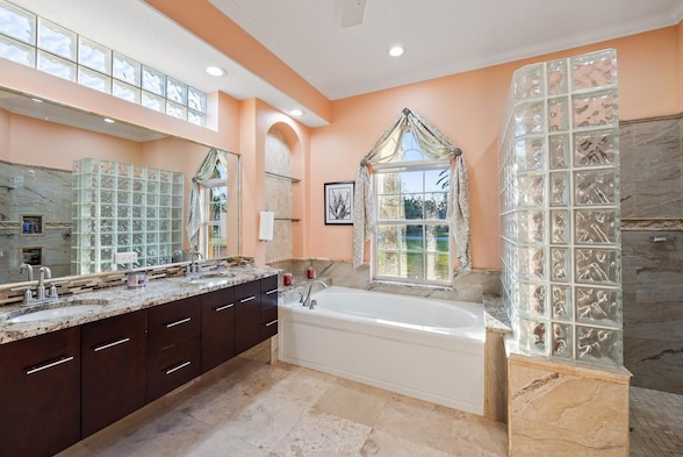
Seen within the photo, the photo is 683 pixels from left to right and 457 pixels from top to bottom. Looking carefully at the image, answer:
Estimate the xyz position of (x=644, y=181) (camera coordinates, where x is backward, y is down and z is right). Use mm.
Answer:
(-2310, -376, 2427)

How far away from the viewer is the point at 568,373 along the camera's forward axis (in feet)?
5.05

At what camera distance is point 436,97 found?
3.06m

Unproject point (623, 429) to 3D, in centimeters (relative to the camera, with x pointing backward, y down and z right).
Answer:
(-148, 103, 144)

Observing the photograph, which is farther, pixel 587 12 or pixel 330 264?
pixel 330 264

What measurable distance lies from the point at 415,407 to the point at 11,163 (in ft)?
9.96

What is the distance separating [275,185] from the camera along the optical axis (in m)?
3.43

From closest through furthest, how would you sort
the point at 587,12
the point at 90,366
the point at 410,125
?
1. the point at 90,366
2. the point at 587,12
3. the point at 410,125

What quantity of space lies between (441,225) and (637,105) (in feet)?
6.02

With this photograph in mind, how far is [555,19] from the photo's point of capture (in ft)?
7.44

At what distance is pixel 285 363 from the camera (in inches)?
108

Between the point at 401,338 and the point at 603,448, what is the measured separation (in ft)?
3.96

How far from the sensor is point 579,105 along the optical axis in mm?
1548

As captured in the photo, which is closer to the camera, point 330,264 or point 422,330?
point 422,330

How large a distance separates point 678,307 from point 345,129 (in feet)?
11.2

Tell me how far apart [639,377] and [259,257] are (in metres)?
3.48

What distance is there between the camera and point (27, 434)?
1162mm

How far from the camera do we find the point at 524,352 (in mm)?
1678

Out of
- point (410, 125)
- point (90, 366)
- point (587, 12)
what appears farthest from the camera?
point (410, 125)

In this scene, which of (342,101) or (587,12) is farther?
(342,101)

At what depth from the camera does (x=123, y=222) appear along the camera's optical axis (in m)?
2.10

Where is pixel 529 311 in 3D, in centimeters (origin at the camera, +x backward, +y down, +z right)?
(-167, 48, 109)

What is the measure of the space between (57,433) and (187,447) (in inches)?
27.8
